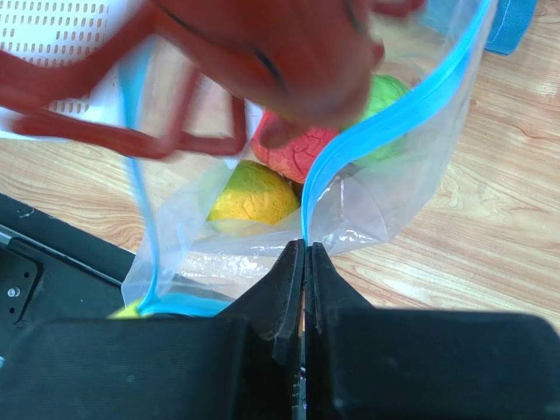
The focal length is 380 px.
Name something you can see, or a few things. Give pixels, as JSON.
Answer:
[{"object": "bag", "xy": [395, 196]}]

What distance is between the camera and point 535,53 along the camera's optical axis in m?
0.332

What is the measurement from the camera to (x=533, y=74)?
331 mm

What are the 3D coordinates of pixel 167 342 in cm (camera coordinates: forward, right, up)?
(3.4, -1.0, -1.2)

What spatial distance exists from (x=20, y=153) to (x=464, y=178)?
473 millimetres

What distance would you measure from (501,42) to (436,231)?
16.5 centimetres

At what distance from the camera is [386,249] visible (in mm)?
348

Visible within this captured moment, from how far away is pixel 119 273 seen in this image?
1.326 feet

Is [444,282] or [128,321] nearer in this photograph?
[128,321]

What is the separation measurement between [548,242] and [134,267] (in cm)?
39.7

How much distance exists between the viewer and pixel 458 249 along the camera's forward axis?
0.336 m

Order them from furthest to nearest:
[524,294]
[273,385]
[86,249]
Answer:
[86,249] > [524,294] > [273,385]

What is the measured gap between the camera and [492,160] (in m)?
0.334

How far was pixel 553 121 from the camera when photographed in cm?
32.5

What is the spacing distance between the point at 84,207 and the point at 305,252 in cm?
35.7

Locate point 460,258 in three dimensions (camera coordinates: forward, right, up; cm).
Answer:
(33.5, 16.6, -4.4)

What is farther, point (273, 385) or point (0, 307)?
point (0, 307)

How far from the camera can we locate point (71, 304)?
40.8cm
